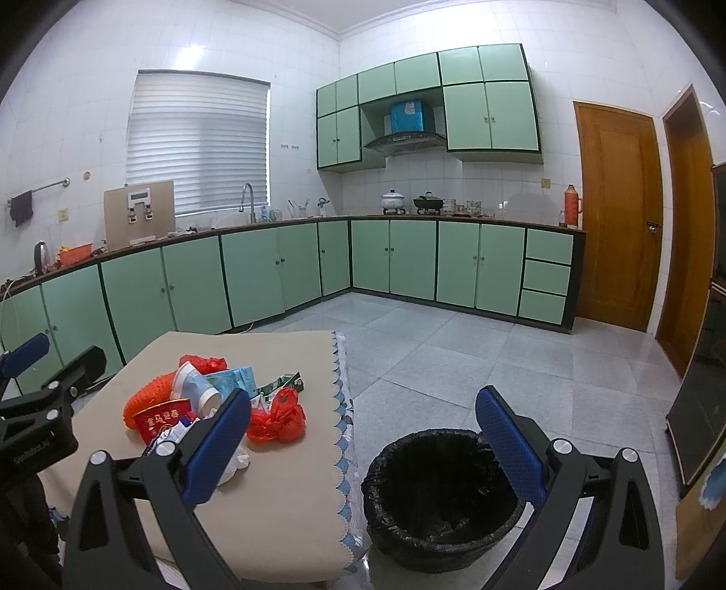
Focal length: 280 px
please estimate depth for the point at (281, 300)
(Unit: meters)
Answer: 2.233 m
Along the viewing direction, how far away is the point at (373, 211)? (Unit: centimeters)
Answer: 312.5 cm
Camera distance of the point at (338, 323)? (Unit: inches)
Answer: 83.6 in
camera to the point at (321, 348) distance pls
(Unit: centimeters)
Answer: 62.3 cm
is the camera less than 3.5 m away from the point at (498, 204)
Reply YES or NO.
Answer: YES
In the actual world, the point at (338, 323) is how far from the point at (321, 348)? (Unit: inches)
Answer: 59.2 in
